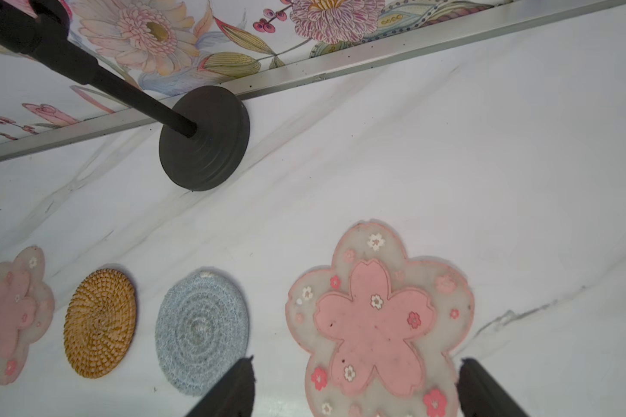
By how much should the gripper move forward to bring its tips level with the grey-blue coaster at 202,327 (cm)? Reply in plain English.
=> The forward offset of the grey-blue coaster at 202,327 from the gripper's fingertips along the gripper's pointing direction is 14.0 centimetres.
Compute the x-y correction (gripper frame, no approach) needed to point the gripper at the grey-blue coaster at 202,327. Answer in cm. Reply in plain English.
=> Aligning the claw with the grey-blue coaster at 202,327 in the tool frame takes 14.2 centimetres left and 12.9 centimetres down.
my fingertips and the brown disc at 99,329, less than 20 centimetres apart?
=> no
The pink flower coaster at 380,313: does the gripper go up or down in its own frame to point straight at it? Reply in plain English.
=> In the gripper's own frame, pointing straight at the pink flower coaster at 380,313 requires the gripper to move down.
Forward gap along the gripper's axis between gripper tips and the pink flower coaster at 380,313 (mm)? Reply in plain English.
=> The fingertips would draw even with the pink flower coaster at 380,313 after a forward move of 112 millimetres.
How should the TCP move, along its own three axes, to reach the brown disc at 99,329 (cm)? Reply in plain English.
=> The hand-frame displacement from the fingertips to the brown disc at 99,329 is 27.6 centimetres left, 16.3 centimetres down and 17.0 centimetres forward.
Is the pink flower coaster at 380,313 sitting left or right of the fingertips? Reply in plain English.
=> Aligning the TCP with the pink flower coaster at 380,313 requires a shift to the right.
